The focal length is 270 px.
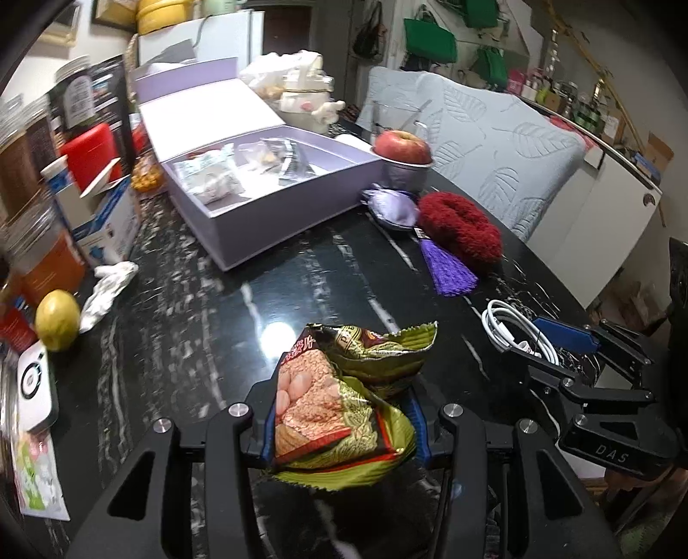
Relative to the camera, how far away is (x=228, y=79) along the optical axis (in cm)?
39.2

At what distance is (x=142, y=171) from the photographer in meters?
0.304

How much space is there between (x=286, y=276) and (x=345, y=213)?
0.394 feet

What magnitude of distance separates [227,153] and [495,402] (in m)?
0.387

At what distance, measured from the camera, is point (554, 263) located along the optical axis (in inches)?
48.29

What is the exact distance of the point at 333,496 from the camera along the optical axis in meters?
0.119

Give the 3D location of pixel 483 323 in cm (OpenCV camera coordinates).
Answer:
(9.3, 2.1, 15.5)

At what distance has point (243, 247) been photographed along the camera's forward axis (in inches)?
9.04

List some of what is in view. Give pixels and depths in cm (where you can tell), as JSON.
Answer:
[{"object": "crumpled green snack packet", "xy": [344, 400], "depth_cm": 7.4}, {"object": "lemon", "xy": [58, 314]}, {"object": "apple", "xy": [402, 146], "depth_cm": 29.2}, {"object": "black marble table", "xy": [224, 301], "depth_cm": 20.6}, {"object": "open lilac box", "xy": [275, 215], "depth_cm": 23.6}]

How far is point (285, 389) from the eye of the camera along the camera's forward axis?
0.082 m

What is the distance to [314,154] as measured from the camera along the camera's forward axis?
377 millimetres

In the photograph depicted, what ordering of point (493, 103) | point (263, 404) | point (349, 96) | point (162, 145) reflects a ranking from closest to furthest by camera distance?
point (263, 404), point (162, 145), point (493, 103), point (349, 96)

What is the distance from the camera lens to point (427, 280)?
0.793 feet

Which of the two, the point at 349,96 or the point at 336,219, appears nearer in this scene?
the point at 336,219

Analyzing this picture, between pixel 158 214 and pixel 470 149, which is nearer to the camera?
pixel 158 214

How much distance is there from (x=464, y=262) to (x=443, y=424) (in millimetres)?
211

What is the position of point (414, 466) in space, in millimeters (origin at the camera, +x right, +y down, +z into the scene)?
(45, 109, 134)

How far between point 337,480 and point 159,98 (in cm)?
60.8
